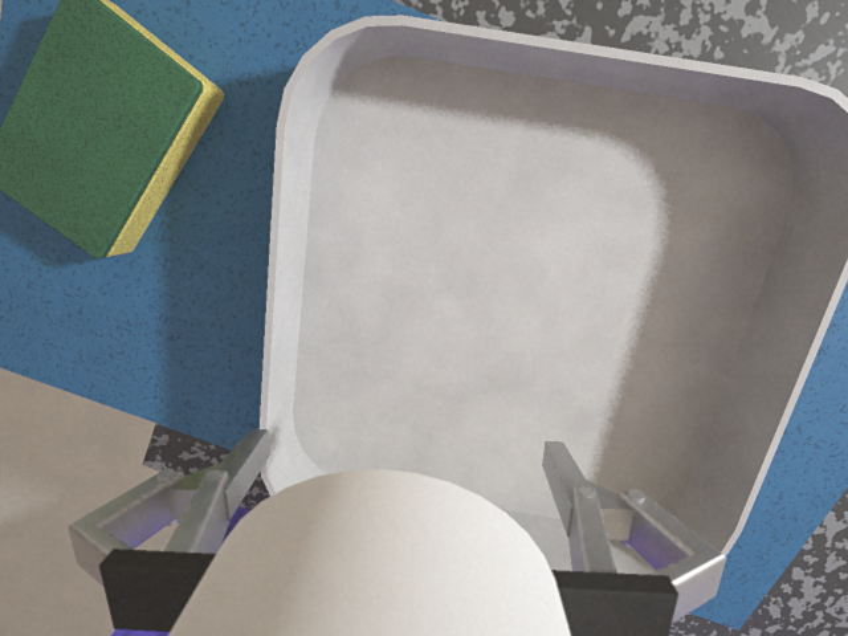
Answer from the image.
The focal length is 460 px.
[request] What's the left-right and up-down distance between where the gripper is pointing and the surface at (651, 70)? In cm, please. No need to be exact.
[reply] 10 cm right; 14 cm up
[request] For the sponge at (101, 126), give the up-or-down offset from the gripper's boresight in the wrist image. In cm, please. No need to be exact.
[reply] 12 cm up
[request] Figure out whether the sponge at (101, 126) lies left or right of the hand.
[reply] Left
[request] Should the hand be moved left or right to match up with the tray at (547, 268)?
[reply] Right
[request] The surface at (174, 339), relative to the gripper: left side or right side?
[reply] Left
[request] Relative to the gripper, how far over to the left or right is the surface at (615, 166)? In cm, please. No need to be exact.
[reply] 11 cm right
